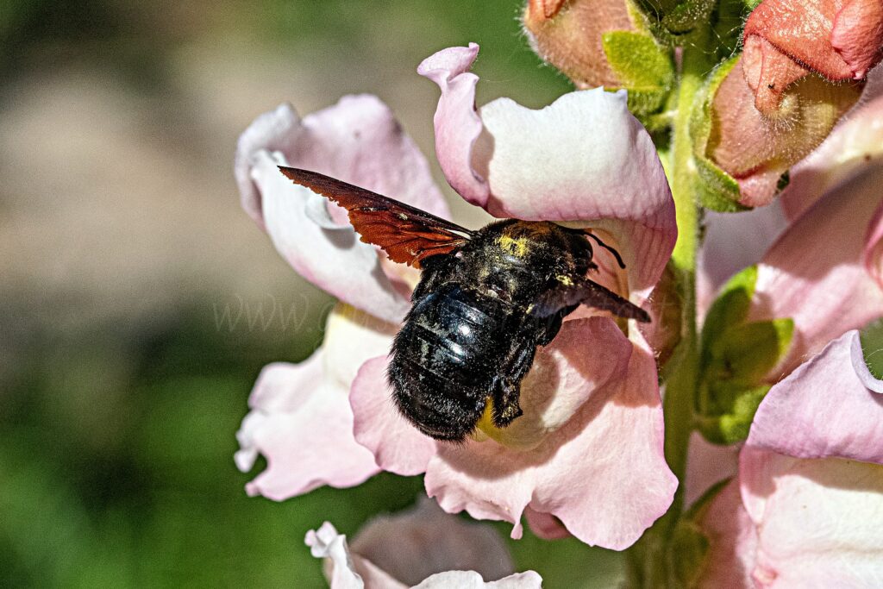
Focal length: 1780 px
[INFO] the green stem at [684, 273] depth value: 5.8 inches
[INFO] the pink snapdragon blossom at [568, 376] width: 1.4 inches
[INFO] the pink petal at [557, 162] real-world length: 0.8 inches
